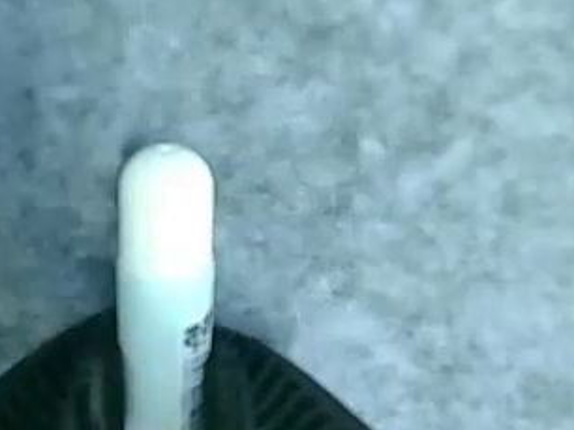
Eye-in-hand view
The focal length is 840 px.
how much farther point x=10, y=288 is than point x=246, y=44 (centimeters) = 2.1
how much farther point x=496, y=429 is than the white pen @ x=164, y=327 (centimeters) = 2.1
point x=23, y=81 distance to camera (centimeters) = 9.4
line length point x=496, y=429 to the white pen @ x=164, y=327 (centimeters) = 5.2
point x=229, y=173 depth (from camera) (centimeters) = 10.2
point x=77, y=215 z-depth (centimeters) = 10.6
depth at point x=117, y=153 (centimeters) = 10.0
